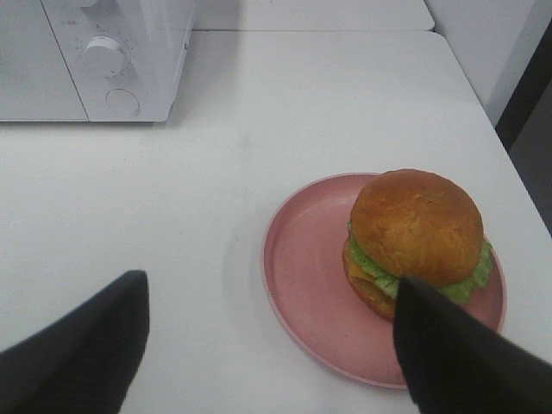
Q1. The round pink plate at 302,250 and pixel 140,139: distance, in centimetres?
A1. 24.3 cm

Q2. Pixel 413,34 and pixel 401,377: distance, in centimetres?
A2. 53.1 cm

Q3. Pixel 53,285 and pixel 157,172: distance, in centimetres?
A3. 15.4 cm

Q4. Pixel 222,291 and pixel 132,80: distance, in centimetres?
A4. 24.7 cm

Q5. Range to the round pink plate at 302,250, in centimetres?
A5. 40.8 cm

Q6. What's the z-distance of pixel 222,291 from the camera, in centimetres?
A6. 38.3 cm

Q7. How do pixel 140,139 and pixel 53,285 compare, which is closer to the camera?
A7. pixel 53,285

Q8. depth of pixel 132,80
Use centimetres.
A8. 46.4 cm

